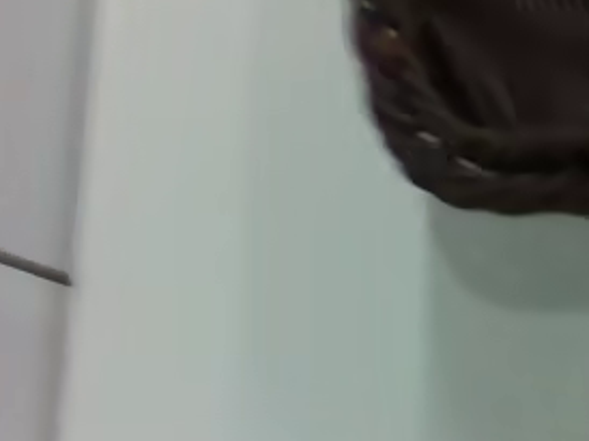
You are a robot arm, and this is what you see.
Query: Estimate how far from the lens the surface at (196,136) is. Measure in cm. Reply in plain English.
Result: 40.4 cm from the camera.
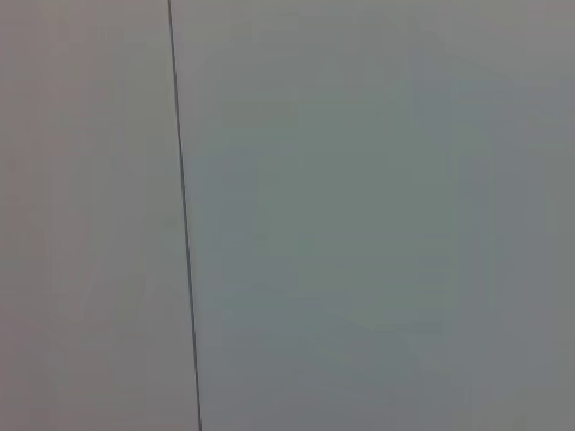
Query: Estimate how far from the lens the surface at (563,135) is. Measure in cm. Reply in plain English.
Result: 50.7 cm from the camera.
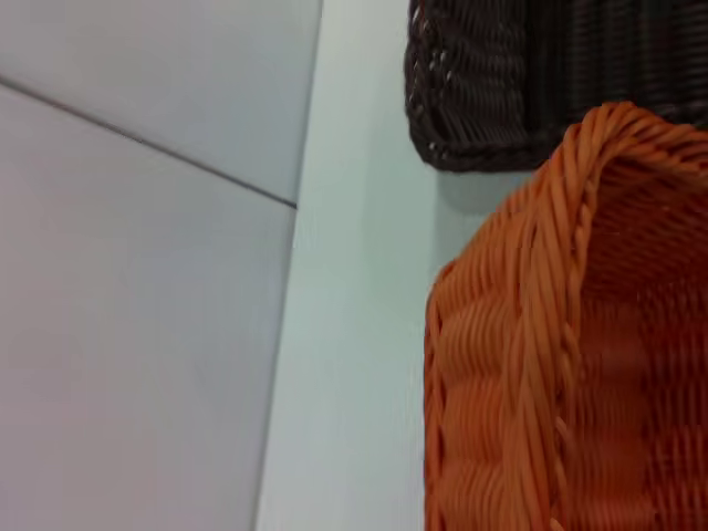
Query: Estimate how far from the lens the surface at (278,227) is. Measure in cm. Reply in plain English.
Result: 55.8 cm from the camera.
